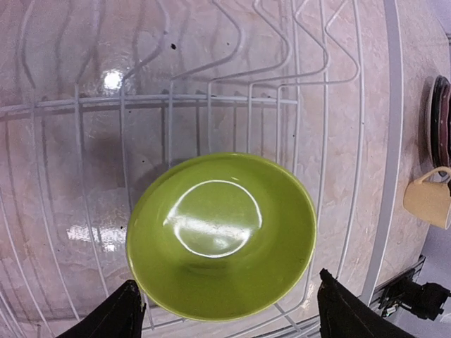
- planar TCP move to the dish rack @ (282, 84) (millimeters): right by 53; up by 62
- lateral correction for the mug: right
